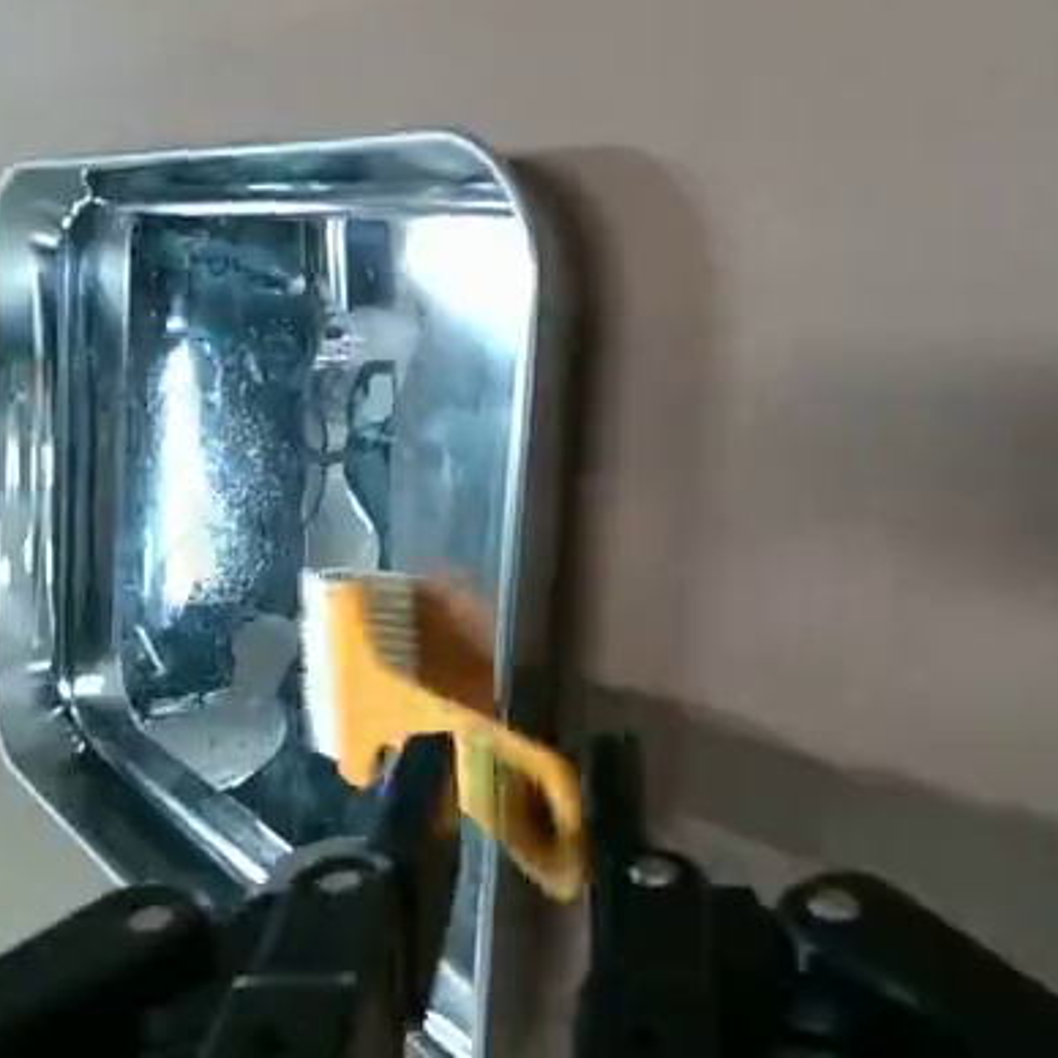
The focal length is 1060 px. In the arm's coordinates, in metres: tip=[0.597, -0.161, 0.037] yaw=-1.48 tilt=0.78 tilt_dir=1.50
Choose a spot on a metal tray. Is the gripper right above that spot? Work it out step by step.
Metal tray: at (268, 361)
Spot straight below the gripper: (526, 777)
Error right in the image ≈ -0.135 m
Error up in the image ≈ 0.068 m
Image right, in the arm's axes = (cos(yaw), sin(yaw)) = (cos(-1.48), sin(-1.48)) = (0.091, -0.996)
Image up, in the arm's axes = (-sin(yaw), cos(yaw)) = (0.996, 0.091)
Move = error right × image right + error up × image up = -0.135 × (0.091, -0.996) + 0.068 × (0.996, 0.091) = (0.055, 0.141) m
New position = tip + move = (0.597, -0.161) + (0.055, 0.141) = (0.652, -0.020) m
Distance to move = √(0.055² + 0.141²) = 0.151 m
Lined up (within 0.02 m)? 0.151 ≥ 0.02, so no
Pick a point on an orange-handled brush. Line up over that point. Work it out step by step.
Orange-handled brush: at (372, 696)
Spot straight below the gripper: (526, 777)
Error right in the image ≈ -0.051 m
Error up in the image ≈ 0.001 m
Image right, in the arm's axes = (cos(yaw), sin(yaw)) = (cos(-1.48), sin(-1.48)) = (0.091, -0.996)
Image up, in the arm's axes = (-sin(yaw), cos(yaw)) = (0.996, 0.091)
Move = error right × image right + error up × image up = -0.051 × (0.091, -0.996) + 0.001 × (0.996, 0.091) = (-0.004, 0.051) m
New position = tip + move = (0.597, -0.161) + (-0.004, 0.051) = (0.593, -0.110) m
Distance to move = √((-0.004)² + 0.051²) = 0.051 m
Lined up before the move (within 0.02 m)? 0.051 ≥ 0.02, so no
